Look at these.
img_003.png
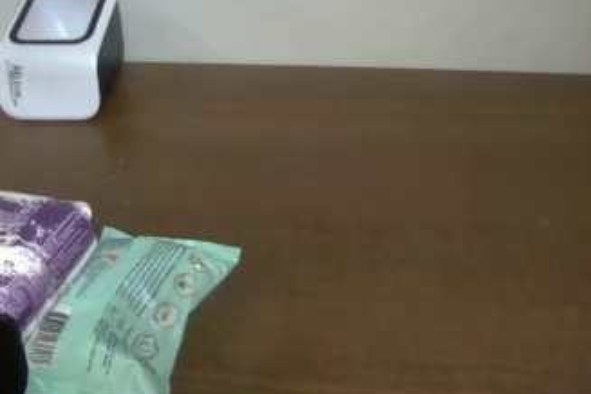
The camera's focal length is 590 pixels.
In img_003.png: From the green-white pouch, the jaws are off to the right as seen in the photo.
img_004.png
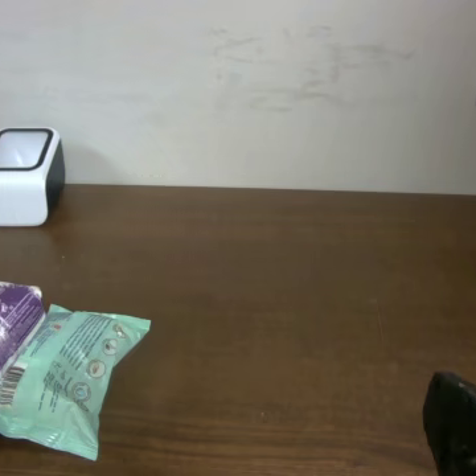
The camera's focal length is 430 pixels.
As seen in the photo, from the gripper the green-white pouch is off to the left.
